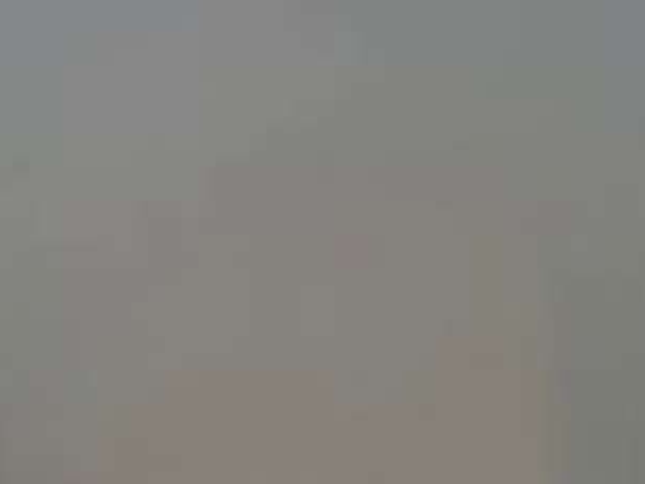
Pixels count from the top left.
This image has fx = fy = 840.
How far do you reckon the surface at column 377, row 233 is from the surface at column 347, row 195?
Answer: About 0.018 m.
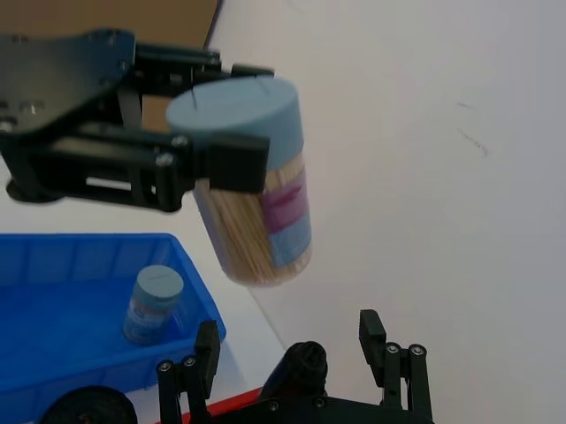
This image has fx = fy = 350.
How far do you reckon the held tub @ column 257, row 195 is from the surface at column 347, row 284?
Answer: About 0.294 m.
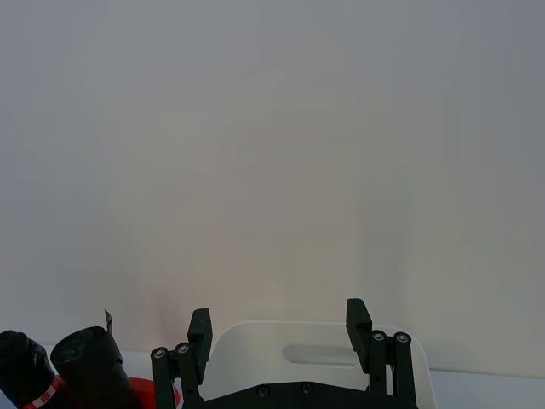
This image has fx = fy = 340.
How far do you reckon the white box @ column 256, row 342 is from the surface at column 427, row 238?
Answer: About 0.207 m.
